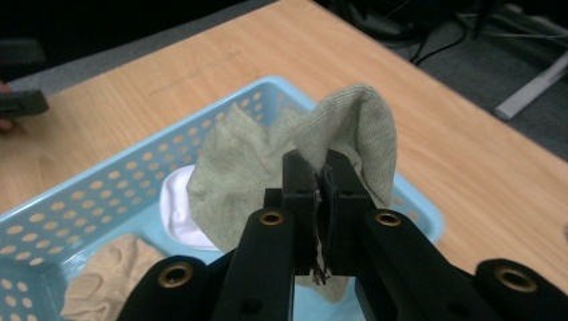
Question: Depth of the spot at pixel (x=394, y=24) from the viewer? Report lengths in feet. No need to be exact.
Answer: 5 ft

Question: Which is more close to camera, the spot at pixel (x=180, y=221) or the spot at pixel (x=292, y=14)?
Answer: The spot at pixel (x=180, y=221)

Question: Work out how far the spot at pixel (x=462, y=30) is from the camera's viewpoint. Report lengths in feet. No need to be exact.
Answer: 5 ft

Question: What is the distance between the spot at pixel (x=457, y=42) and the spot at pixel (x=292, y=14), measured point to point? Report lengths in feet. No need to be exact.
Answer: 4 ft

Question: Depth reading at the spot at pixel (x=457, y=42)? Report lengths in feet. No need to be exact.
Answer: 5 ft

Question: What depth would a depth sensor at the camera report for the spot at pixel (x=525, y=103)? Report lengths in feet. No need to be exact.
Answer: 4 ft

